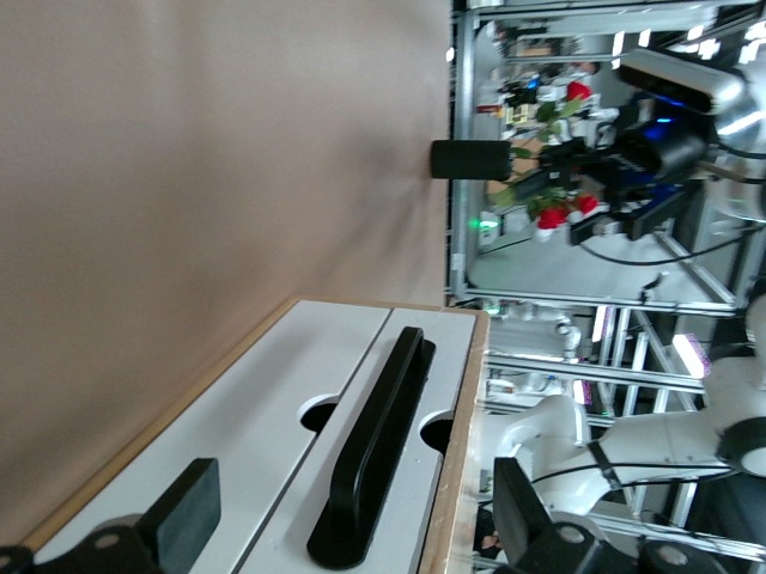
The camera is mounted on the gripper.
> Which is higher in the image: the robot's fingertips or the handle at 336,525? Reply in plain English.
In the image, the robot's fingertips appear higher than the handle at 336,525.
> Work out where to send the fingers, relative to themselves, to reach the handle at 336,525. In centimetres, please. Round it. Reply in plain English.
1 centimeter to the left, 6 centimeters down and 6 centimeters forward in the hand's frame.
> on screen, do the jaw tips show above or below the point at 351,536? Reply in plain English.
In the image, the jaw tips are above the point at 351,536.
